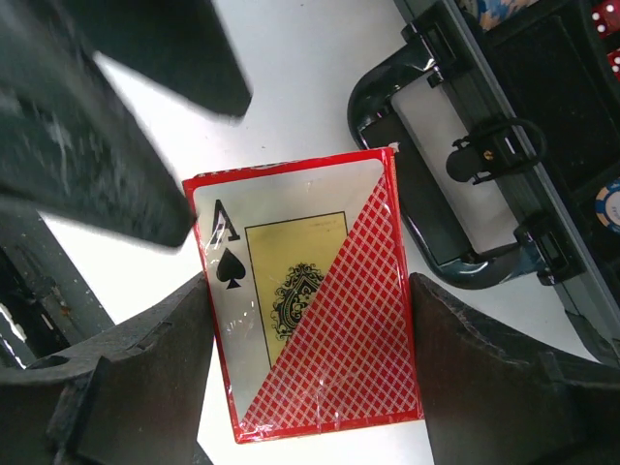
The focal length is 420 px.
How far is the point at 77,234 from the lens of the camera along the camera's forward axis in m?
0.23

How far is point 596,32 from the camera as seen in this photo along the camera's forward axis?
0.24m

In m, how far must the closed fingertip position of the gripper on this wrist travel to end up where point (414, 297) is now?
0.04

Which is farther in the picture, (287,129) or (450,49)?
(287,129)

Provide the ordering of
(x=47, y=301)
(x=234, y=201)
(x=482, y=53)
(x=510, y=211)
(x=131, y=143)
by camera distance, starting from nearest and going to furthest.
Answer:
(x=131, y=143) → (x=234, y=201) → (x=482, y=53) → (x=47, y=301) → (x=510, y=211)

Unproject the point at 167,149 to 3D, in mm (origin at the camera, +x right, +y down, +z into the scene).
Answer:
(-79, -46, 233)

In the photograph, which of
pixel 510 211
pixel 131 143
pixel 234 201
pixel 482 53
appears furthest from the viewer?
pixel 510 211

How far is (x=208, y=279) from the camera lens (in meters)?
0.13

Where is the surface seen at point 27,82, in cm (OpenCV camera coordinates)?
(-4.7, -2.5, 7.0)

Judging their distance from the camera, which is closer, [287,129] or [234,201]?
[234,201]

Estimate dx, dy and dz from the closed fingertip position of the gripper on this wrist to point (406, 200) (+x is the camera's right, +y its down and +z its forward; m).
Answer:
(0.052, -0.035, 0.082)

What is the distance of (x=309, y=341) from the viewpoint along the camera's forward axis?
13.3 cm

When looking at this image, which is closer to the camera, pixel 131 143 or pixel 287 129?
pixel 131 143

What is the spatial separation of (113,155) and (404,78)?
172 mm

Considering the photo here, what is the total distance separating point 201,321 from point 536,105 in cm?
23.7

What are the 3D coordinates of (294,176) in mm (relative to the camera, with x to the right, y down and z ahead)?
(-5, -17, 128)

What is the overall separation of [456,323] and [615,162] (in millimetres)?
215

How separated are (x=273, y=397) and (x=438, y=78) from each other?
0.17 metres

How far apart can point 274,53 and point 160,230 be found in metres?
0.18

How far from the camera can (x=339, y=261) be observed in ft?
0.43

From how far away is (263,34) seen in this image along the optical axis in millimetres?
236

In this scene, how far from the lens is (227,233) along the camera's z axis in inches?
5.11

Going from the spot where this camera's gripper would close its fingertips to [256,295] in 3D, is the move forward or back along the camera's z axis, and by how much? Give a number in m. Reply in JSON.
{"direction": "back", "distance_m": 0.033}

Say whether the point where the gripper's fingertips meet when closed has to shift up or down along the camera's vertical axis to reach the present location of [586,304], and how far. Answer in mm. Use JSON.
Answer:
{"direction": "down", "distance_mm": 24}

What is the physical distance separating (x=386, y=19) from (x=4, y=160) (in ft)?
0.73

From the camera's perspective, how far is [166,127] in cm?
23.2

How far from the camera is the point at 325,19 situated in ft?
0.79
